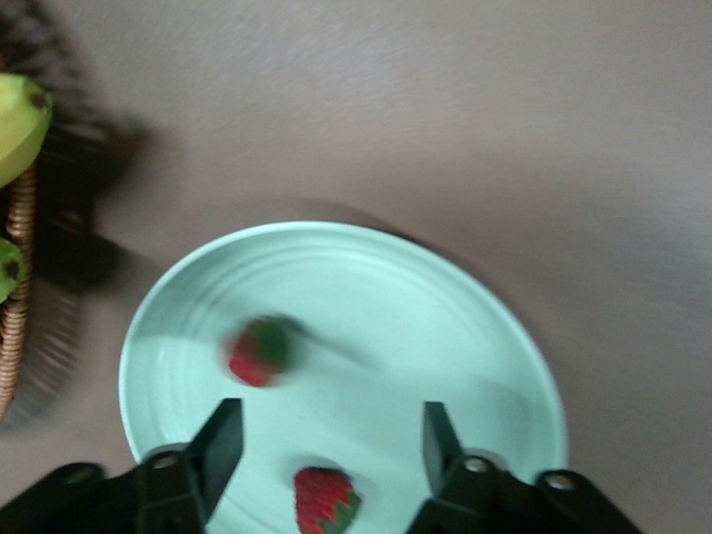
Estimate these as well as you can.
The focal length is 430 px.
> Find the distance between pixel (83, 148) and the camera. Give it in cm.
~20 cm.
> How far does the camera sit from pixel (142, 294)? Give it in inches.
~9 in.
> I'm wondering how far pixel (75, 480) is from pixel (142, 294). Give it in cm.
~13 cm.
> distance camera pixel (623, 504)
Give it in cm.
~20 cm.
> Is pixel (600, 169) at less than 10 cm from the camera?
No.
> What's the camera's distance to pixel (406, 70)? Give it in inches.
~6 in.
